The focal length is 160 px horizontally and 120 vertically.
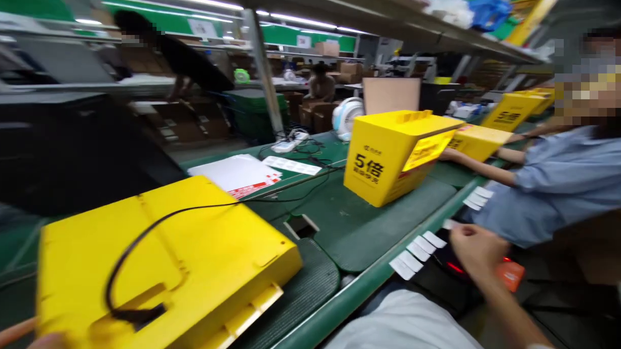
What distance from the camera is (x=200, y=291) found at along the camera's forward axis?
0.657 feet

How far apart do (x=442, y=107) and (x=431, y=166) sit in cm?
101.8

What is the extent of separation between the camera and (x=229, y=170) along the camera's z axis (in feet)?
2.376

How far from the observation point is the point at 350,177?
1.810ft

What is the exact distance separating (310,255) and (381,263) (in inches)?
6.44

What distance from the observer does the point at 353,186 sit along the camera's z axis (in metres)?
0.556

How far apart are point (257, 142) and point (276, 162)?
1.309 metres

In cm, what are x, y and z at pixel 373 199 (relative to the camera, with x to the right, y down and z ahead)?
(20.2, 10.7, 49.6)

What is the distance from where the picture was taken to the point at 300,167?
693mm

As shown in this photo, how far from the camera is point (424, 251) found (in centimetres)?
36.6

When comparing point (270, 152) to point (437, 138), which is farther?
point (270, 152)

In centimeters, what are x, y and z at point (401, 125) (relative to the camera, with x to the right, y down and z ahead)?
(21.3, -15.2, 36.0)

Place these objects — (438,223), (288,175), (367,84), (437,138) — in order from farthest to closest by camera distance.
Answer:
(367,84) → (288,175) → (438,223) → (437,138)

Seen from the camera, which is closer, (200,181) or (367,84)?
(200,181)

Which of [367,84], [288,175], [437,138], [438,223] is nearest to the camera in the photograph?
[437,138]

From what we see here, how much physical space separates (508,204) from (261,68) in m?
1.312

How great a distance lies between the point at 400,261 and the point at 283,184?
18.10 inches

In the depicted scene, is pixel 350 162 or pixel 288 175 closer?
pixel 350 162

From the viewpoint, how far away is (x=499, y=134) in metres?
0.624

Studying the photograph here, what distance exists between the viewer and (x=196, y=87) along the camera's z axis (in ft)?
7.208

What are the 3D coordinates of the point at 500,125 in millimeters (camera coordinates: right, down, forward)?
(1307, -453, 975)

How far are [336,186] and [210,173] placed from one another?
522 mm

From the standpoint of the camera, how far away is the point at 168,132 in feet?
8.389
